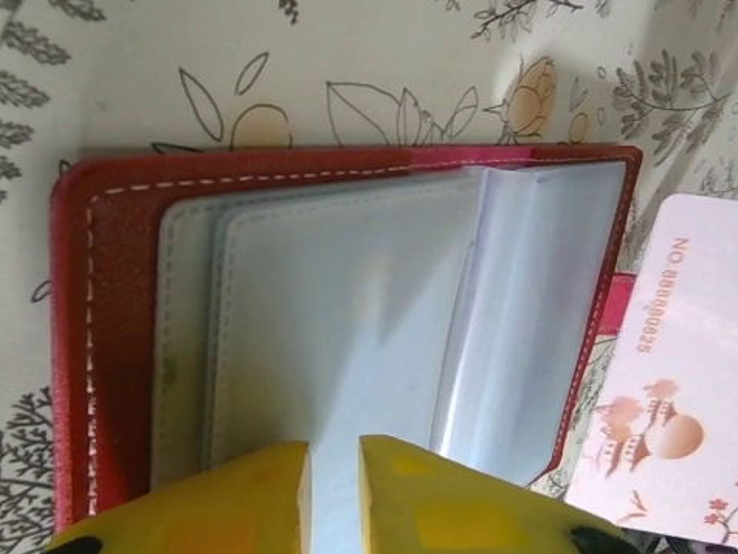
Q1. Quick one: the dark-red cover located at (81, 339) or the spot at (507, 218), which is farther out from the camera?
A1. The spot at (507, 218)

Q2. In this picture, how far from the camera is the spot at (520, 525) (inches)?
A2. Around 3 in

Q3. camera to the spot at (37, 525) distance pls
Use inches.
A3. Around 3 in

